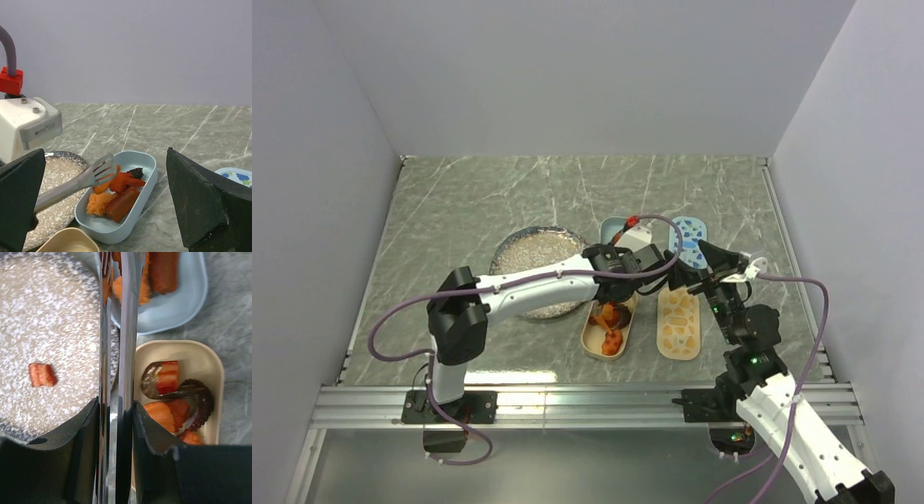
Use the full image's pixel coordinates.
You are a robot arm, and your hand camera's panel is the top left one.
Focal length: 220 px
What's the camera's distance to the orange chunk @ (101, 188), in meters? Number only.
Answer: 0.354
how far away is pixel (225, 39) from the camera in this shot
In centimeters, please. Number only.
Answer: 53.8
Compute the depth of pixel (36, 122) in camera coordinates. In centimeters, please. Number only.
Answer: 17.4
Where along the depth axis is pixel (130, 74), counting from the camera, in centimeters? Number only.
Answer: 69.4
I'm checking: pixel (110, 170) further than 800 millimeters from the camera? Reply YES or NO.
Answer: NO
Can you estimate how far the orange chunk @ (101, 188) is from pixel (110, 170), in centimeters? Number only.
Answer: 3.6
